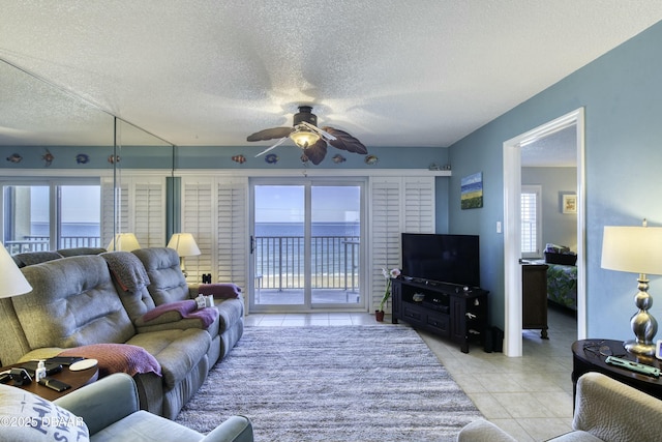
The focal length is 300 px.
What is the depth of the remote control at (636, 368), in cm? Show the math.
Edges: (605, 359), (661, 374)
True size across the line of sight ≈ 29.0 cm
Size in pixels = sqrt((661 - 605)^2 + (374 - 359)^2) = 58 px
Distance from the camera = focal length * true size / size in pixels = 300 * 29.0 / 58 = 150.0 cm
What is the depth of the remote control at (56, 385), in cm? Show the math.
Edges: (40, 379), (67, 390)
True size across the line of sight ≈ 13.5 cm
Size in pixels = sqrt((67 - 40)^2 + (390 - 379)^2) = 29 px
Distance from the camera = focal length * true size / size in pixels = 300 * 13.5 / 29 = 139.7 cm
